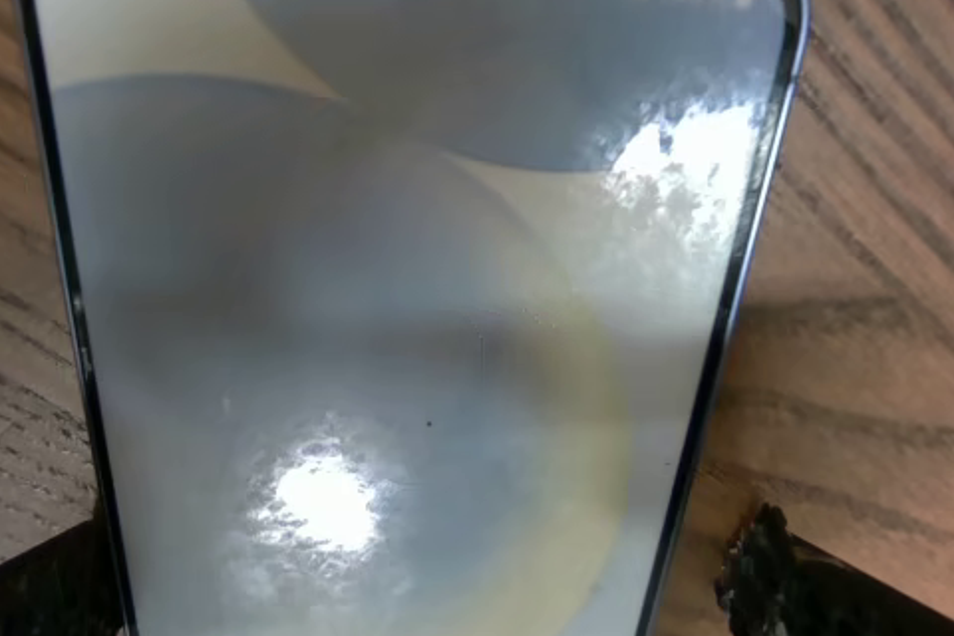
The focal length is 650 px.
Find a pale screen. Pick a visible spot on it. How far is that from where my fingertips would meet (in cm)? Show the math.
Where the fingertips would meet: pixel (432, 557), depth: about 9.5 cm
Pale screen: pixel (398, 328), depth: about 8.1 cm
Forward = object depth - fingertip depth = 8.1 - 9.5 = -1.4 cm
Right of the fingertips: about -0.4 cm
Down from the fingertips: about -3.4 cm
Total distance = sqrt(forward^2 + right^2 + down^2) = sqrt((-1.4)^2 + (-0.4)^2 + (-3.4)^2) = 3.7 cm
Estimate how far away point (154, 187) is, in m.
0.07
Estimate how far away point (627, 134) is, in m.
0.07
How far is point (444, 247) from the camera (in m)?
0.08
